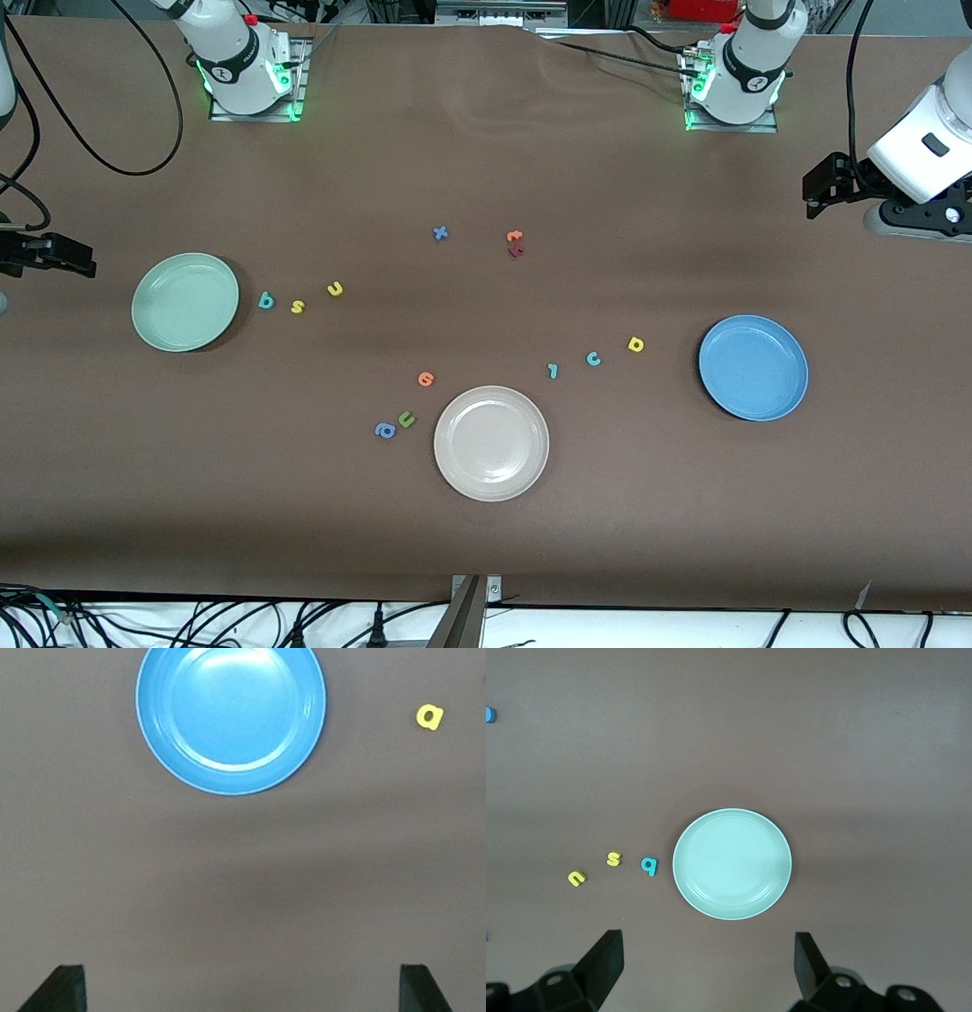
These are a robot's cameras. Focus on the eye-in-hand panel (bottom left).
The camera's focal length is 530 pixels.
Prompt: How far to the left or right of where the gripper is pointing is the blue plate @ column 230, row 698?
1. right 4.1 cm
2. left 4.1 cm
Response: 2.

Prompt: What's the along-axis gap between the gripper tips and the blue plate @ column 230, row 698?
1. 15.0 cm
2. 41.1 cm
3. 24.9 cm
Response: 2.

